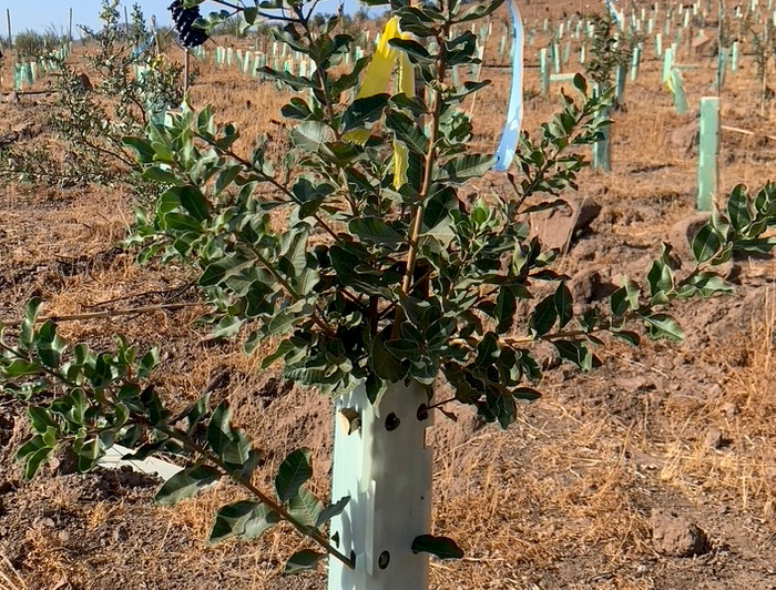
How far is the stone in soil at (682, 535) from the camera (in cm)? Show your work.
Edges: (651, 533), (706, 533)
Real span ≈ 14.6 cm
Apparent span = 706 − 651 = 55 px
Focal length ≈ 830 px
Distance = focal length × real span ÷ apparent span = 830 × 14.6 ÷ 55 = 220.3 cm
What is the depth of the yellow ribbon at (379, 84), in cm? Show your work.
Edges: (410, 35), (394, 185)
Real span ≈ 16.9 cm
Apparent span = √((410 − 394)² + (185 − 35)²) = 151 px
Distance = focal length × real span ÷ apparent span = 830 × 16.9 ÷ 151 = 92.9 cm
